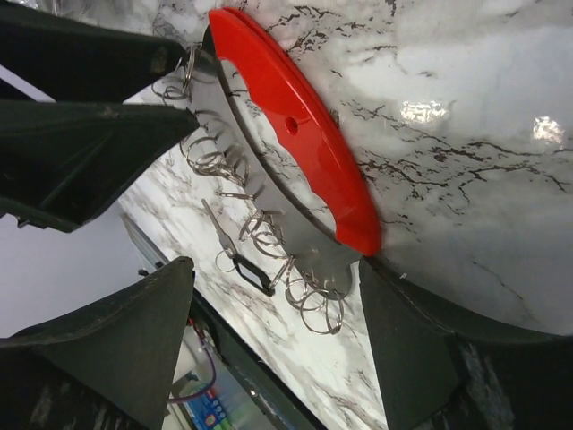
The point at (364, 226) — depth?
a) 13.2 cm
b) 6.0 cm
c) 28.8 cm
a) 13.2 cm
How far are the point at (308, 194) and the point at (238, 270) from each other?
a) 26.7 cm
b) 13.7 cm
b) 13.7 cm
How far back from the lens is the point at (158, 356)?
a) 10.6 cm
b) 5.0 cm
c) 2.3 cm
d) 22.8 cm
a) 10.6 cm
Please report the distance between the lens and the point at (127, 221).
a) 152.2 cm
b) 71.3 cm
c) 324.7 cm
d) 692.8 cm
b) 71.3 cm
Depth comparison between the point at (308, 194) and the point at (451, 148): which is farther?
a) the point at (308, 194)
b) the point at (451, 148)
a) the point at (308, 194)
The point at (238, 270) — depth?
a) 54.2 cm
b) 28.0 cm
b) 28.0 cm
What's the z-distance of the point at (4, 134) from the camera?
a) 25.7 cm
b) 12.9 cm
b) 12.9 cm
